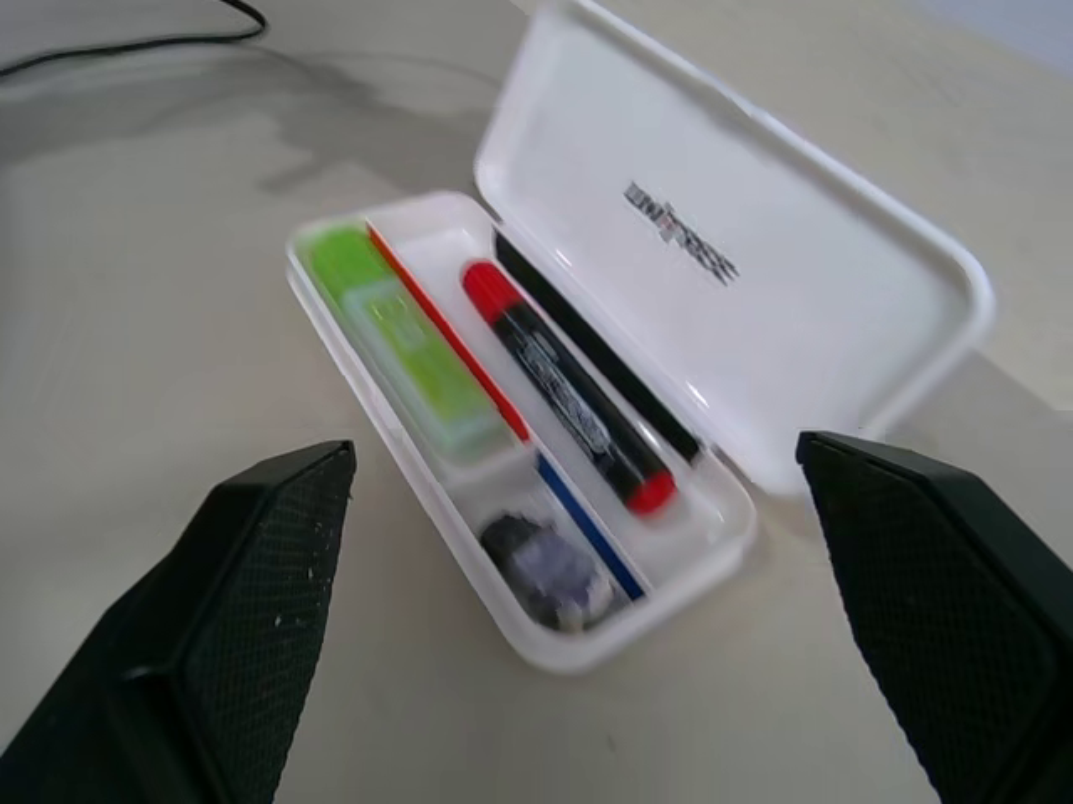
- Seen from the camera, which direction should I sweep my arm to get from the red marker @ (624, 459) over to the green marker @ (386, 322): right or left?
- Left
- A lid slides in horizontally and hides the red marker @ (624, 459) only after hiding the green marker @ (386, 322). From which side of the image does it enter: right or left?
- Left
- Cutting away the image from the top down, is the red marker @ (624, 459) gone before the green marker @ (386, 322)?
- No
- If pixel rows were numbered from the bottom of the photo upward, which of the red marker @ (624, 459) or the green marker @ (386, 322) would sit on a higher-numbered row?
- The green marker
